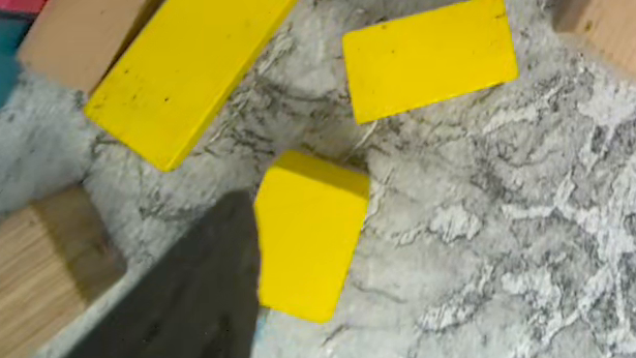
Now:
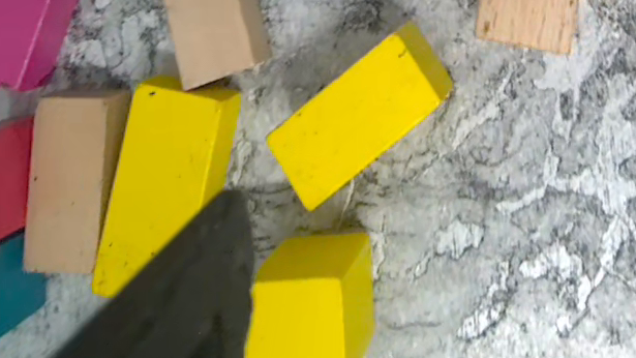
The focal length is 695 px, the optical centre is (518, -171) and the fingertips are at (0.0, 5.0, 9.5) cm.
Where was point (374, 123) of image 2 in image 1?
[449, 69]
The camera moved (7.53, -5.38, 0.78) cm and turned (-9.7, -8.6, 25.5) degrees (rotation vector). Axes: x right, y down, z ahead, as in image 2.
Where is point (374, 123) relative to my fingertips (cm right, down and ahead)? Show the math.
In image 1: (449, 69)
Lens distortion: small
With the camera's turn undone = (449, 69) rotated by (9.7, 8.6, -25.5) degrees = (632, -68)
Shift in x = 632 - 374 = 258 px
Pixels from centre = 632 - 518 = 114 px
Depth = (focal length * move right - pixels from centre * move ahead) / shift = (695 * 7.53 - 114 * 0.78) / 258 = (5233.35 - 88.92) / 258 = 5144.43 / 258 = 19.9 cm
Right of the camera ~ -4.1 cm
Down from the camera ~ 7.9 cm
From the fingertips = (right, down, depth) - fingertips = (-4.1, 7.9, 19.9) - (0.0, 5.0, 9.5) = (-4.1, 2.9, 10.4) cm
Between the fingers? no
